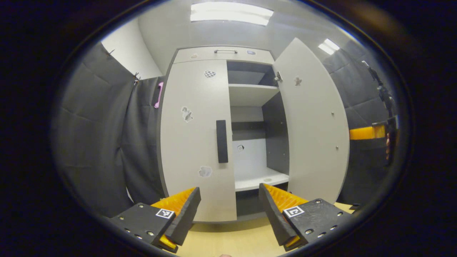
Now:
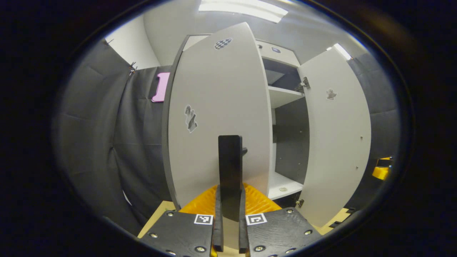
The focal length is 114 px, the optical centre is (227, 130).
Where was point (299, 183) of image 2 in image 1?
[286, 174]
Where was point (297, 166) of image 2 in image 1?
[283, 157]
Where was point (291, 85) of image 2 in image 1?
[270, 82]
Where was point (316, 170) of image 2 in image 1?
[298, 158]
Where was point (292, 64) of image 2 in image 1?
[266, 63]
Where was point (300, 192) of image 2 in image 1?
[287, 183]
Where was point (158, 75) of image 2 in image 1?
[159, 84]
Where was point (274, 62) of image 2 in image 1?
[248, 63]
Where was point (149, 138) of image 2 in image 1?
[152, 139]
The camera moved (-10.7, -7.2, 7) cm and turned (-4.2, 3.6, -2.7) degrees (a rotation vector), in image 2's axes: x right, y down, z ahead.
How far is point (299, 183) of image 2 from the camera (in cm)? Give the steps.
Match in image 1: (286, 174)
Lens distortion: too large to triangulate
Depth by eye: about 42.1 cm
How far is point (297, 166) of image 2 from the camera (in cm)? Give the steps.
Match in image 1: (283, 157)
Lens distortion: too large to triangulate
Depth by eye: about 45.0 cm
